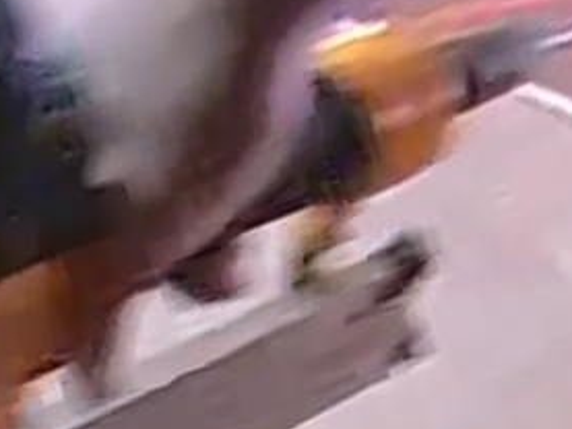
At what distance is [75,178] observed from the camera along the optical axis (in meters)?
0.392

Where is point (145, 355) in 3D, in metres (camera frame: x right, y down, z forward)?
(-0.042, 0.043, 0.497)

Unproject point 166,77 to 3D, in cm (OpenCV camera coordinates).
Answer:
(-7.6, -8.7, 104.7)

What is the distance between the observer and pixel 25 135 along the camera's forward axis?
1.266 ft

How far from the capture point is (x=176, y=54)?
3.449ft

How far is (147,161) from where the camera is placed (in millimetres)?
400

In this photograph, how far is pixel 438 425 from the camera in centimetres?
64.5

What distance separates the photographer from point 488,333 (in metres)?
0.705

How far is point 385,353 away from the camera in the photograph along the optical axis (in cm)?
58.9

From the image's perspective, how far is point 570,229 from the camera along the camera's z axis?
31.03 inches

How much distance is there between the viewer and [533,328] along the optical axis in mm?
715

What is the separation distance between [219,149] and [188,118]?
0.036 ft

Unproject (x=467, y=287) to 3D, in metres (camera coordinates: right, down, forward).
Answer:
(0.078, 0.032, 0.730)
